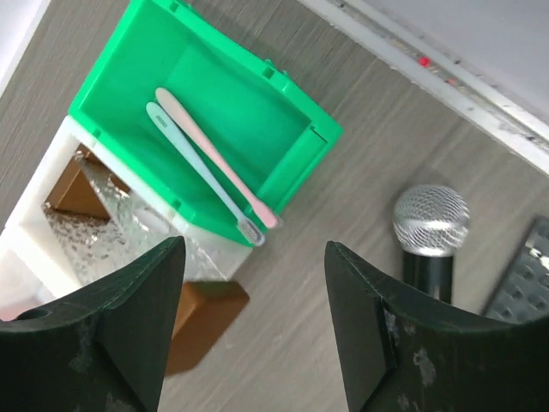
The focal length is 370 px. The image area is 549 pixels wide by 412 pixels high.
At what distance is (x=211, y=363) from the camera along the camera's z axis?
1.166 feet

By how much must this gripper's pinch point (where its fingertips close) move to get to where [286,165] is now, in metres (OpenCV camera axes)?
(0.018, -0.048, 0.132)

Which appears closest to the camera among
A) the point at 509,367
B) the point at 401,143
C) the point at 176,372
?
the point at 509,367

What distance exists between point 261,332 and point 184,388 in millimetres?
105

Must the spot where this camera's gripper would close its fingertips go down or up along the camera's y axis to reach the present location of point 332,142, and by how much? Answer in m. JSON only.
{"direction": "up", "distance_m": 0.066}

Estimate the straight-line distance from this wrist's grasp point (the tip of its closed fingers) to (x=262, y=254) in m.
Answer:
0.189

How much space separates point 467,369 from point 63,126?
12.85 inches

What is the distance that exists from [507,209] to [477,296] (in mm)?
70

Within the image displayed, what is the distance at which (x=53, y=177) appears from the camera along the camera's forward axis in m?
0.307

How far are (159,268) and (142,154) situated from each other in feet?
0.670

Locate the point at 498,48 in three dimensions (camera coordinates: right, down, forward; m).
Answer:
(0.177, -0.125, 0.299)

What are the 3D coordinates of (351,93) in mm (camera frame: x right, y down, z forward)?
(63, -93, 309)

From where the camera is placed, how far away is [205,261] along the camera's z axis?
286 mm

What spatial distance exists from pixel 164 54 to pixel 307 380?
12.44 inches

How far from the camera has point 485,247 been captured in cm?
28.7

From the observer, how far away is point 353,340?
10.6 cm

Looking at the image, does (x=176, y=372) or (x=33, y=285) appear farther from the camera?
(x=33, y=285)

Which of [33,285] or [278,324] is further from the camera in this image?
[33,285]

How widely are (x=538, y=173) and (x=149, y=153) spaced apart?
11.77 inches

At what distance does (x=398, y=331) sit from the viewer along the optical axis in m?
0.072

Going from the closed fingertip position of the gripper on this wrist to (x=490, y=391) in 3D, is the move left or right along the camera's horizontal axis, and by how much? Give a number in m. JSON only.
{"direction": "right", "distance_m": 0.038}

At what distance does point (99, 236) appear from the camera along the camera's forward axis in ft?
1.083

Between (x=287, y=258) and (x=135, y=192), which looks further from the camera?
(x=287, y=258)

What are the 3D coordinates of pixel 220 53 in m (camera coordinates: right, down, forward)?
(-0.043, -0.121, 0.292)

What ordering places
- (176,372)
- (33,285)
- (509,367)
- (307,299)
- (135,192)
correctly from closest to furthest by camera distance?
(509,367) < (176,372) < (135,192) < (307,299) < (33,285)

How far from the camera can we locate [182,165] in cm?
32.3

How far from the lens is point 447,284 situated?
10.40 inches
